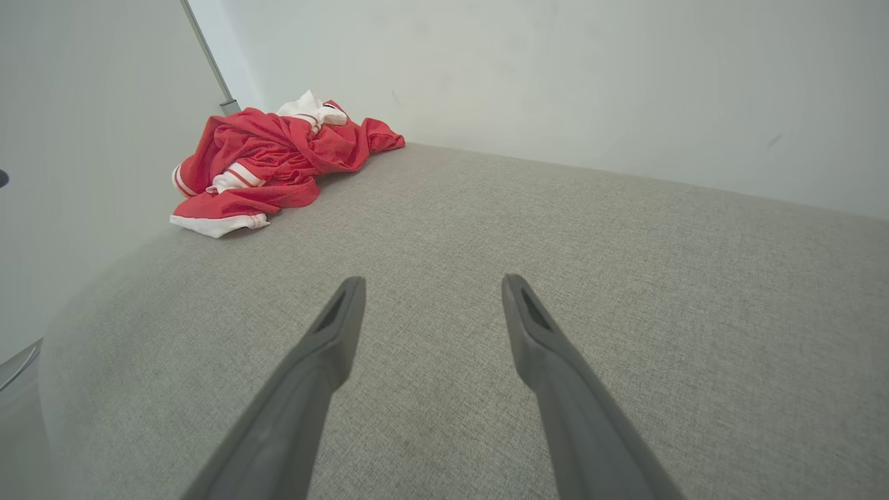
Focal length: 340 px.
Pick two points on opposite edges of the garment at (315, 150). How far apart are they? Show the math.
Real size ≈ 27.2 cm
Endpoints: (177, 188), (392, 130)
Apparent size = √((392 - 177)² + (188 - 130)²) = 223 px
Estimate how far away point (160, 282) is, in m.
0.312
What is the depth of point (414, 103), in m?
0.633
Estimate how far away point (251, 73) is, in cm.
90.8
